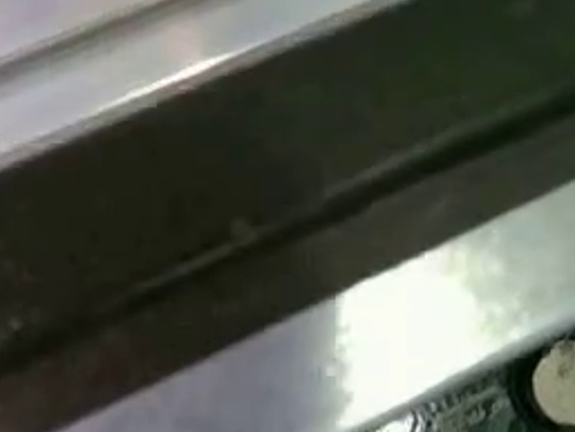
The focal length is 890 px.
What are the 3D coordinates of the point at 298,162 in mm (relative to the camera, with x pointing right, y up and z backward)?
(0, 2, -44)

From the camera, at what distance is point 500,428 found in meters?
0.205

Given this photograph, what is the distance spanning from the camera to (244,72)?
0.044 meters

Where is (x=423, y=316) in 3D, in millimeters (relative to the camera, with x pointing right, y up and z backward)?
(7, -5, -45)

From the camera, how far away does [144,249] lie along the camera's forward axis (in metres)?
0.041

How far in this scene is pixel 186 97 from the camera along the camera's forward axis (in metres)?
0.043

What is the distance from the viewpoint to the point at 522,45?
0.159ft

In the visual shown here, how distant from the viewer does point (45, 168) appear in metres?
0.040

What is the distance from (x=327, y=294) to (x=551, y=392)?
174mm

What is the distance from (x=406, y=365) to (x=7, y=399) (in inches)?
0.75

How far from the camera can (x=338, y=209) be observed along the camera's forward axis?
0.044 meters

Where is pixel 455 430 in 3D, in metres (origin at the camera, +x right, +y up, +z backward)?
(0.037, -0.048, -0.202)

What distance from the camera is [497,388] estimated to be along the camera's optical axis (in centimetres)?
20.8

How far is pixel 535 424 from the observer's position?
8.17 inches
